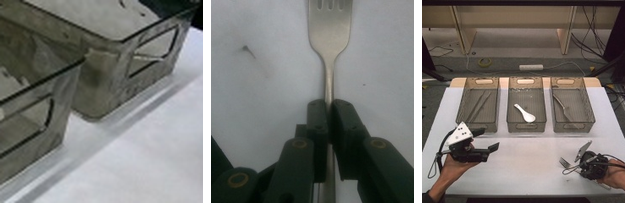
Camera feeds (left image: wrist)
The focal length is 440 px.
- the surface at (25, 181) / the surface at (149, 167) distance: 4.0 inches
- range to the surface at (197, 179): 13.9 inches
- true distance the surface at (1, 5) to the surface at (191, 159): 8.4 inches
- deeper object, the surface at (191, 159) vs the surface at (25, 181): the surface at (191, 159)
